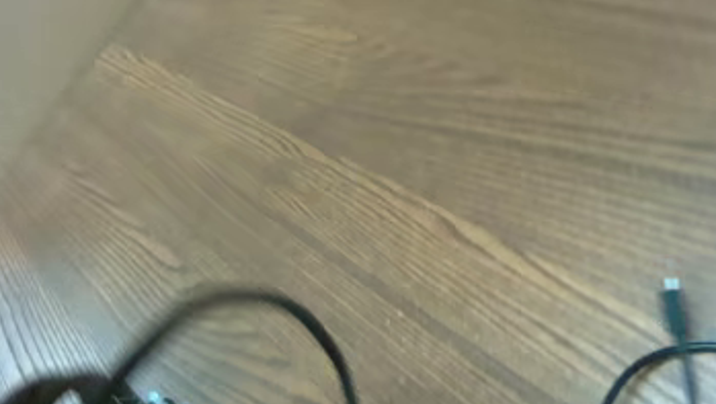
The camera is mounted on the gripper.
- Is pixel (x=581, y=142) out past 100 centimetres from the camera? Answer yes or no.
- no
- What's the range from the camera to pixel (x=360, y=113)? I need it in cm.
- 61.5 centimetres
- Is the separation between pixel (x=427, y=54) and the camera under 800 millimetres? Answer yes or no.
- yes
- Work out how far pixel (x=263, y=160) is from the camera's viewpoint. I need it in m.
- 0.659 metres
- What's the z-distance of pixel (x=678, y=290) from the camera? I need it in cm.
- 38.9 centimetres
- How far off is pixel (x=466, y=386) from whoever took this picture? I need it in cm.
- 43.3 centimetres
